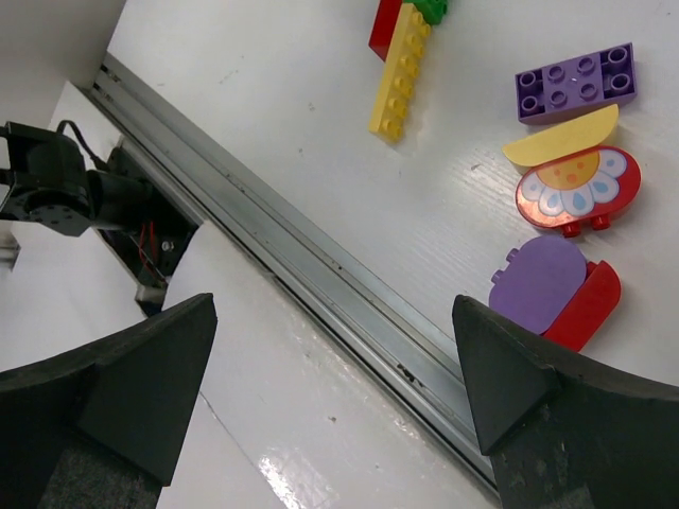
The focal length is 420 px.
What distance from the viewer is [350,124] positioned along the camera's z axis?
1.159 feet

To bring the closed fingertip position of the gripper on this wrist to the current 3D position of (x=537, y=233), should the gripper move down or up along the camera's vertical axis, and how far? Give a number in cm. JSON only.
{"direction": "up", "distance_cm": 3.1}

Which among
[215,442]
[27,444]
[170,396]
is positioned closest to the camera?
[27,444]

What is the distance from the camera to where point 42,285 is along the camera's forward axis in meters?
0.622

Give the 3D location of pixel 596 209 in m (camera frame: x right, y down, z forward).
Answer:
(0.135, -0.023, 0.225)

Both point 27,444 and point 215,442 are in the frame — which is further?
point 215,442

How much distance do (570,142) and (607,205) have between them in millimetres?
41

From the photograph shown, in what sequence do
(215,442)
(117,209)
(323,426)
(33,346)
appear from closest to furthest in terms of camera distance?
(323,426)
(215,442)
(117,209)
(33,346)

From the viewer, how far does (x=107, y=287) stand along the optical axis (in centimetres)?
53.0

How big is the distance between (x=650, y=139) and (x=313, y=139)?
9.84 inches

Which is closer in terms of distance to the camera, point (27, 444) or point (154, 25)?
point (27, 444)

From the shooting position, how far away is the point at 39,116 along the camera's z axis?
24.60 inches

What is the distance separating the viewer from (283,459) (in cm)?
35.8

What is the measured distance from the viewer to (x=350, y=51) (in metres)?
0.359

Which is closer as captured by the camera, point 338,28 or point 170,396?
point 170,396

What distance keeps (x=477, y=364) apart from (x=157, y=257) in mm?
432

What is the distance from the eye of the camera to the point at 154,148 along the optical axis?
0.512m

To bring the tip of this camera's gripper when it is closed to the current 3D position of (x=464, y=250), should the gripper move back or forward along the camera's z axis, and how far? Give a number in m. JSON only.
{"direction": "forward", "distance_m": 0.145}

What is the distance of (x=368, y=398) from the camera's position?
318 mm

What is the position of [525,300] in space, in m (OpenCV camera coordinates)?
(0.103, 0.028, 0.241)

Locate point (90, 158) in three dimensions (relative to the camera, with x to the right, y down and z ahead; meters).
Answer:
(-0.352, -0.127, 0.563)

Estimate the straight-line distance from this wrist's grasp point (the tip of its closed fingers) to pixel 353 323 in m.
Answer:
0.203

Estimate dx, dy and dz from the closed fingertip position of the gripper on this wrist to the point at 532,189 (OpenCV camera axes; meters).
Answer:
(0.114, -0.056, 0.095)

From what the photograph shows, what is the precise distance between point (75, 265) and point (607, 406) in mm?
663

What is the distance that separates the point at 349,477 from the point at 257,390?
113mm

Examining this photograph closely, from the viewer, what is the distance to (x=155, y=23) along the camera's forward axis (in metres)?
0.526

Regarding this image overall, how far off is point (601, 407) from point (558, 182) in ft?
0.664
